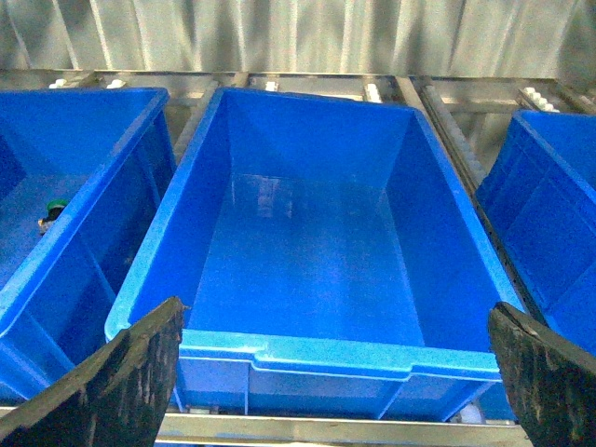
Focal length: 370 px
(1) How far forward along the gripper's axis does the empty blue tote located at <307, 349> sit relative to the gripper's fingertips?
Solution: 11.8 centimeters
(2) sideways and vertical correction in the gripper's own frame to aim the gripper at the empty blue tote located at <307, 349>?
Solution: 0.1 centimeters left, then 14.7 centimeters down
